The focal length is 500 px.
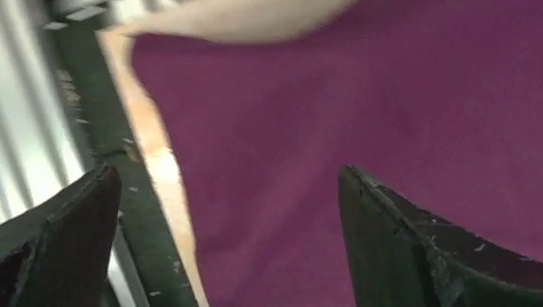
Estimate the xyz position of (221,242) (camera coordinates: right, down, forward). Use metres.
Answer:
(-0.032, 0.055, 0.312)

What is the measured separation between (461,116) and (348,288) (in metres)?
0.122

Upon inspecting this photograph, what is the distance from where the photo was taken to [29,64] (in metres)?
0.299

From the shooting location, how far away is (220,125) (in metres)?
0.297

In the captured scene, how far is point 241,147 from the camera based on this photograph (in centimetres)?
29.9

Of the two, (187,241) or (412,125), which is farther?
(187,241)

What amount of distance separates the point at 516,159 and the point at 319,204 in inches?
4.47

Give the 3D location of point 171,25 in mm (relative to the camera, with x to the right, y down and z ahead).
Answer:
(-61, -77, 290)

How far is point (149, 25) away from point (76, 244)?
0.211 m

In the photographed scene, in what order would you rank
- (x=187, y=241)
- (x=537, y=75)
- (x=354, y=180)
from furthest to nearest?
(x=187, y=241) > (x=537, y=75) > (x=354, y=180)

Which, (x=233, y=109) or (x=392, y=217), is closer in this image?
(x=392, y=217)

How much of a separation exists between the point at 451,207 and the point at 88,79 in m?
0.236

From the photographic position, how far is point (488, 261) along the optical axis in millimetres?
83

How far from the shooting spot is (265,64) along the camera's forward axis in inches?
11.32

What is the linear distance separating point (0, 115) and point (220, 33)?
0.154 m

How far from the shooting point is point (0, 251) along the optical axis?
82 mm

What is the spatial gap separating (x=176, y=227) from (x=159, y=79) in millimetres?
94

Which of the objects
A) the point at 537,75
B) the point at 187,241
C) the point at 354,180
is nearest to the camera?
the point at 354,180

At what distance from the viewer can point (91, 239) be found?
0.119m

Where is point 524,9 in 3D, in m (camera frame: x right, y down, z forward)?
(0.137, -0.079, 0.275)

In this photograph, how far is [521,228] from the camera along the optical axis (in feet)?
0.987

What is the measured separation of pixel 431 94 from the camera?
0.287m
